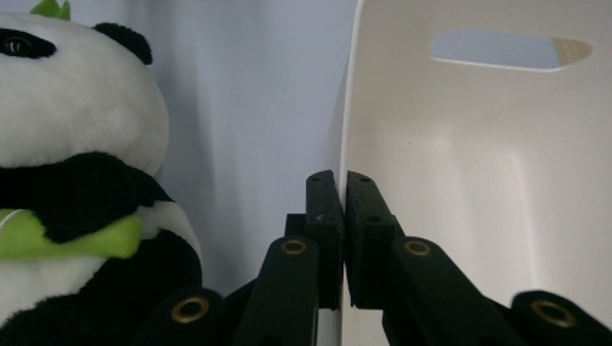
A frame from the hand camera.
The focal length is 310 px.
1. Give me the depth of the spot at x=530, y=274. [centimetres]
23 centimetres
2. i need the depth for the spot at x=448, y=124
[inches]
10 inches
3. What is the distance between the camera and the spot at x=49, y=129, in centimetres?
14 centimetres
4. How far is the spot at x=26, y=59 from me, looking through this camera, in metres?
0.14 metres
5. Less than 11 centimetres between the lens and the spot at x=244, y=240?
no
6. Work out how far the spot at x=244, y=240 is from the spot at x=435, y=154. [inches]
6 inches
